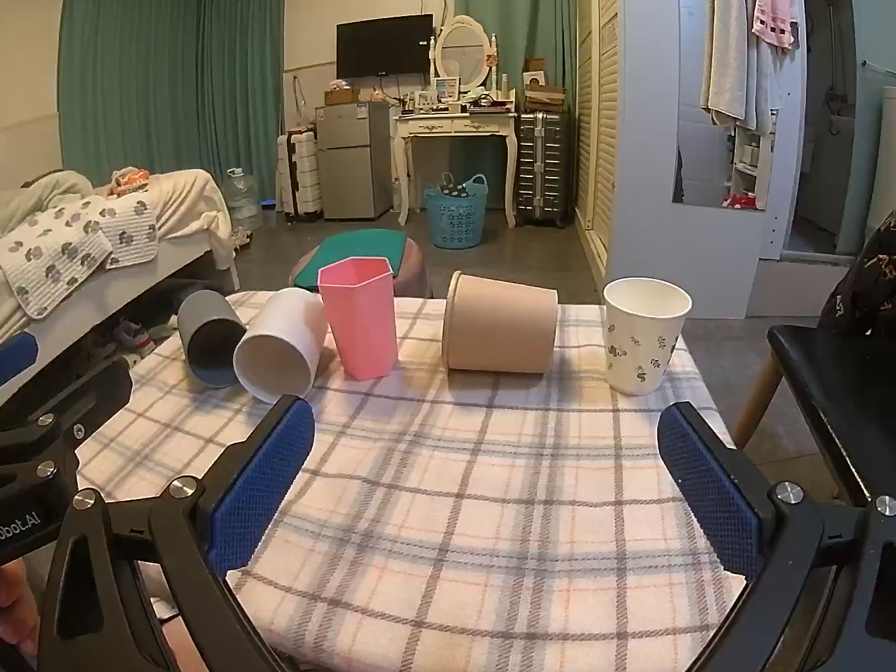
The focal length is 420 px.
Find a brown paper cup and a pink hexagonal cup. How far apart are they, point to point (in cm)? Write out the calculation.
Brown paper cup: at (497, 325), depth ≈ 32.2 cm
Pink hexagonal cup: at (371, 337), depth ≈ 33.4 cm
Offset in the image plane ≈ 10.5 cm
Depth offset = 33.4 - 32.2 = 1.2 cm
Straight-line distance = √(offset in the image plane² + depth offset²) = √(10.5² + 1.2²) = 10.6 cm
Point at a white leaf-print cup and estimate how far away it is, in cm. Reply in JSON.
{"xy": [628, 367], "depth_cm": 31.5}
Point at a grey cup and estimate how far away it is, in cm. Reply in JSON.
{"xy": [199, 318], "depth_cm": 31.1}
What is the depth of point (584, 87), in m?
2.199
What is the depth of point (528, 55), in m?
2.506
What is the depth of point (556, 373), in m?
0.358
